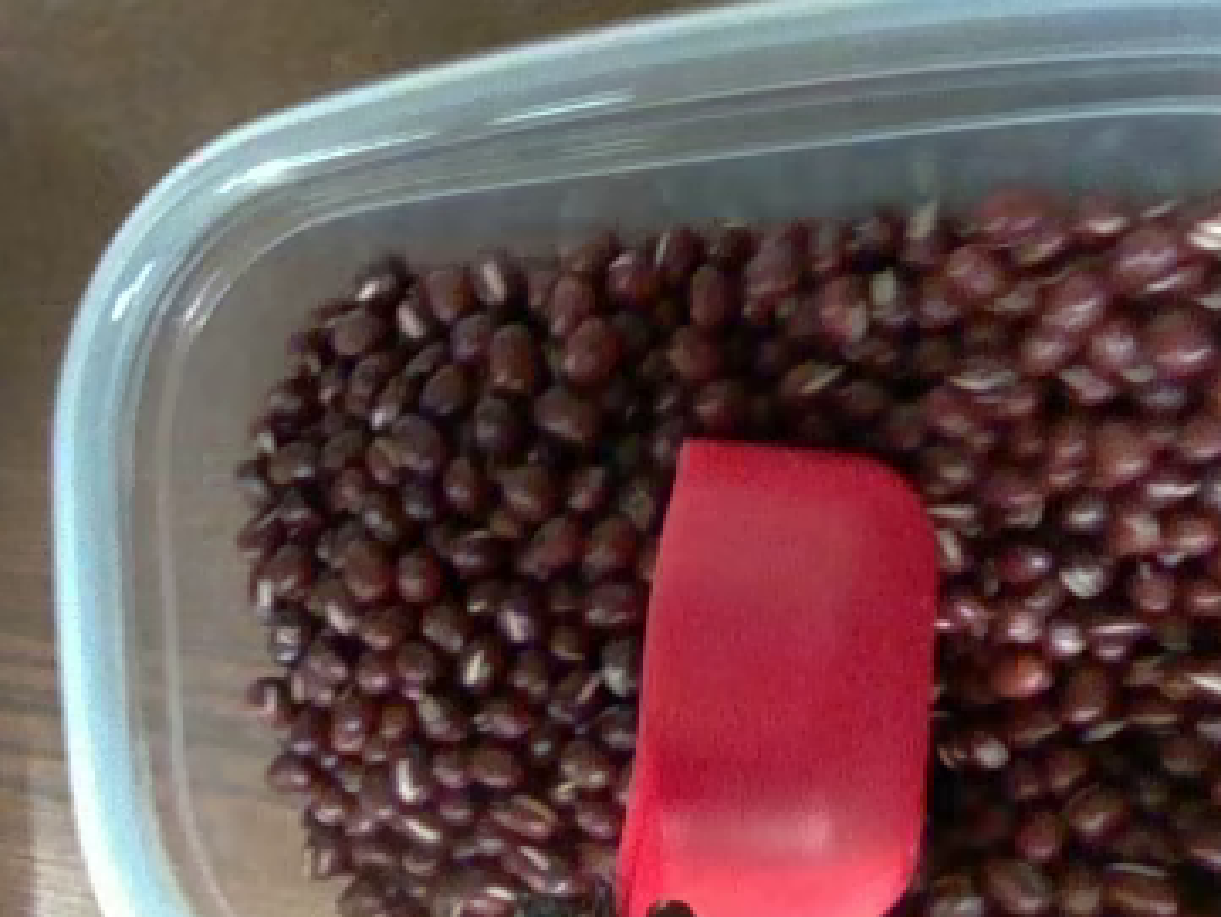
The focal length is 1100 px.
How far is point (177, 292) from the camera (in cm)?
13.1
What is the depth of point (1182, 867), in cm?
11.8
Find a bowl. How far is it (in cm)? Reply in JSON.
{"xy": [857, 96], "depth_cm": 10.6}
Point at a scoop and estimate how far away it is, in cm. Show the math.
Position in the image: (789, 634)
Edges: (644, 679), (927, 707)
Apparent span = sqrt((927 - 644)^2 + (707 - 679)^2) = 284 px
Real span ≈ 3.0 cm
Distance from the camera = focal length * real span / apparent span = 1100 * 3.0 / 284 = 11.6 cm
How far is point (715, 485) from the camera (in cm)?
11.7
